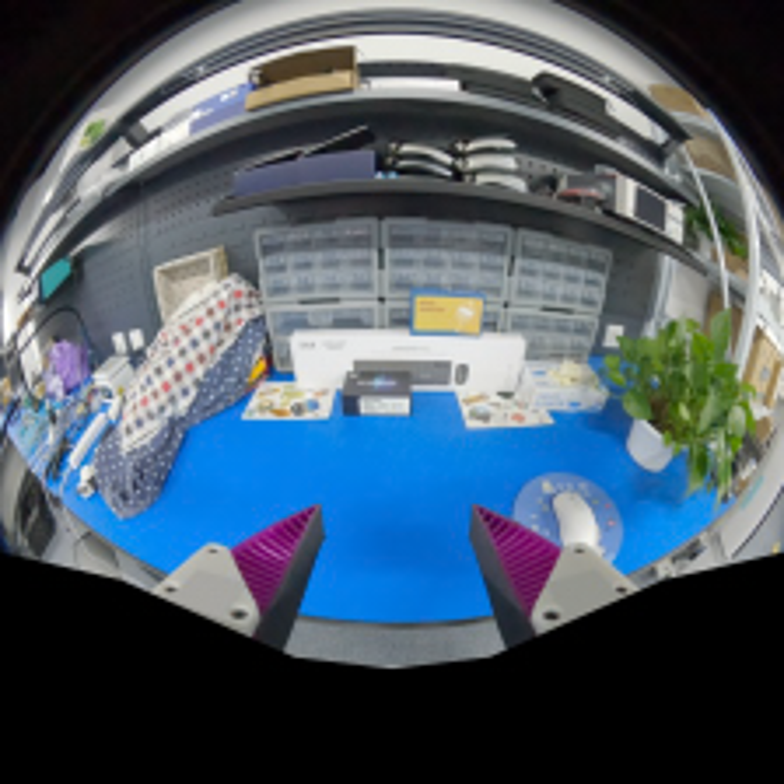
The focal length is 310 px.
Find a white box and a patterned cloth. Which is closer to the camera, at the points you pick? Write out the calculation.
White box: pixel (323, 358), depth ≈ 67.4 cm
Patterned cloth: pixel (197, 337), depth ≈ 58.0 cm
Compare the depths: 58.0 < 67.4
Closer: patterned cloth
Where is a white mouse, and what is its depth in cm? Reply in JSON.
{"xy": [575, 519], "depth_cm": 39.7}
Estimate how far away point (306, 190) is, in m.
0.415
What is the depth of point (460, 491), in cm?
47.6
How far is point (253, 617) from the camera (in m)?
0.060
